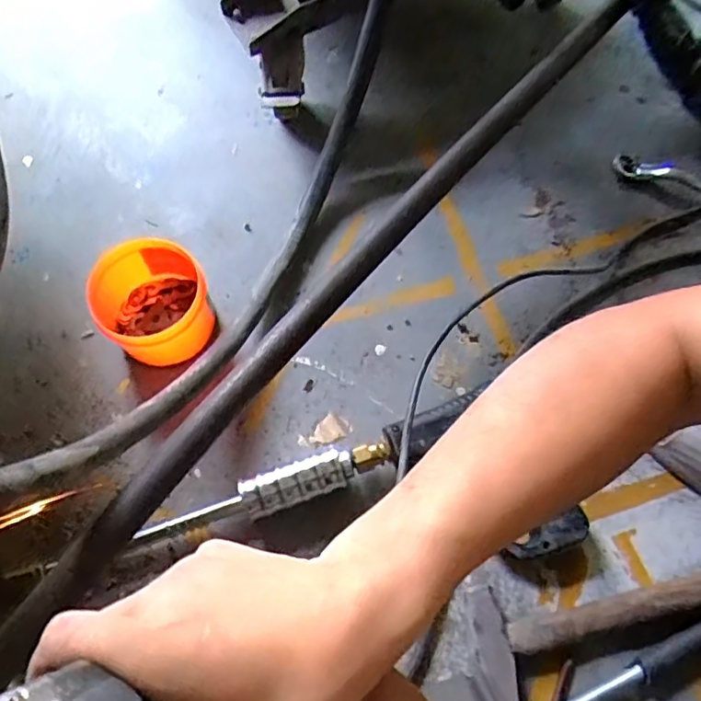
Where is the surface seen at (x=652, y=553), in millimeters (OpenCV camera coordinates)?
(284, 191, 556)

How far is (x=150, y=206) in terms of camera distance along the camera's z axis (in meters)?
0.70

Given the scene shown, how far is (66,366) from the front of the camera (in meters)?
0.62

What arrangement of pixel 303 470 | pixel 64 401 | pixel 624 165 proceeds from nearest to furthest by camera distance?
pixel 303 470 < pixel 64 401 < pixel 624 165

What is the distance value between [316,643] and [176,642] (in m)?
0.05

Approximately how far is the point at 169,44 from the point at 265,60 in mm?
156

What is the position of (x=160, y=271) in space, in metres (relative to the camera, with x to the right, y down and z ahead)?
(-0.212, -0.088, 0.659)

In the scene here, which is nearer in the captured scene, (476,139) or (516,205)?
(476,139)

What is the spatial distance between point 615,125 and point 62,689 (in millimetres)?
760

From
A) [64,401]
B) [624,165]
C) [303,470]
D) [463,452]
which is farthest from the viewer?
[624,165]

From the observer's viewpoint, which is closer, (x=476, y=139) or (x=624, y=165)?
(x=476, y=139)

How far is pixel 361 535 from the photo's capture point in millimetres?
259

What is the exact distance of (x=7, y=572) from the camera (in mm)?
531

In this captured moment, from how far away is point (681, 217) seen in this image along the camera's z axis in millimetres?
663

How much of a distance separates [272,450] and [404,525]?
1.212 feet

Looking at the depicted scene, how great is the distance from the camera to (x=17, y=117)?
2.339 feet

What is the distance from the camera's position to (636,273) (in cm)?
64.0

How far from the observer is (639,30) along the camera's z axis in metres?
0.62

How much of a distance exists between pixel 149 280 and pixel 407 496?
47.7cm

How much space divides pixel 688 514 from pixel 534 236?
33.1 centimetres

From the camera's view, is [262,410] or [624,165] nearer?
[262,410]

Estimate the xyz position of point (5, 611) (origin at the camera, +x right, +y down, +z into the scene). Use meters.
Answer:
(-0.306, 0.231, 0.524)

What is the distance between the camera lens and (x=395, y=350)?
0.64 meters
